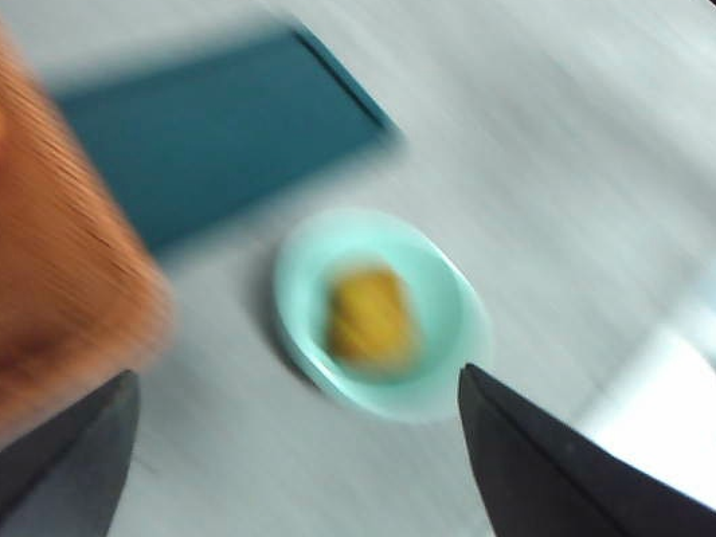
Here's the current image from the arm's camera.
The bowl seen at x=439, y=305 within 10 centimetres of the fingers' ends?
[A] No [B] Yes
[A]
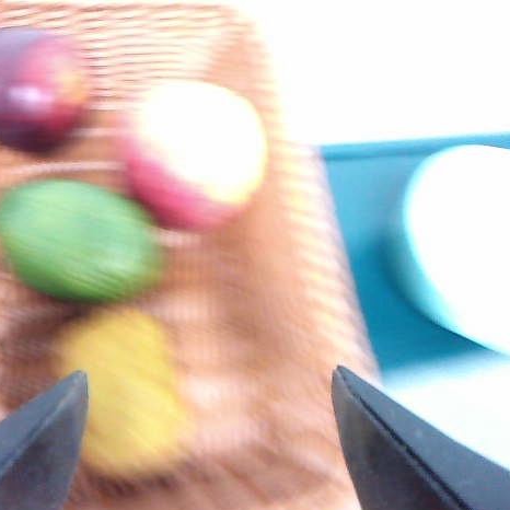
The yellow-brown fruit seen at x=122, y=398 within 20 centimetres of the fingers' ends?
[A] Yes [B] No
[A]
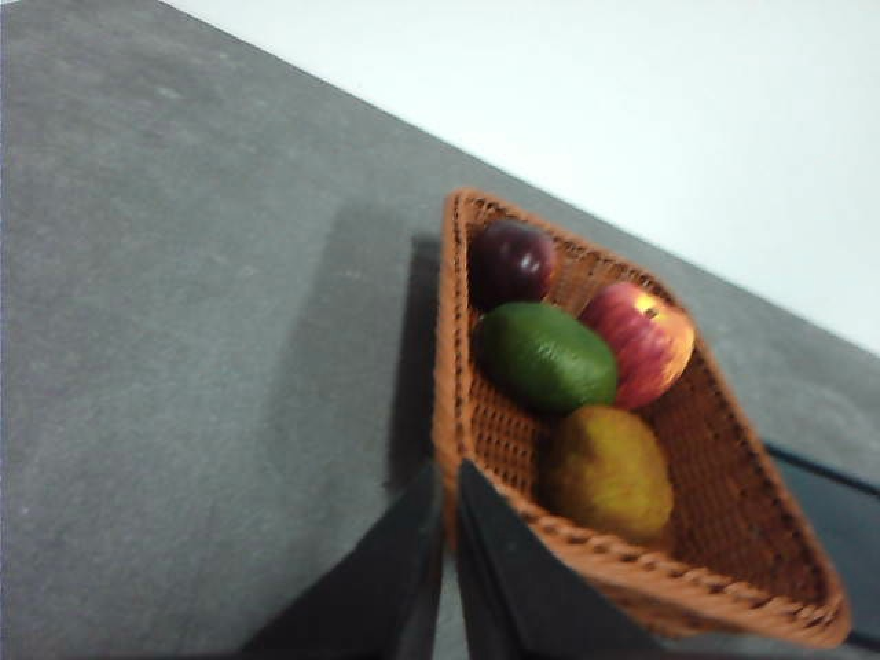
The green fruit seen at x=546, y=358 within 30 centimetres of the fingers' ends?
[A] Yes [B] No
[A]
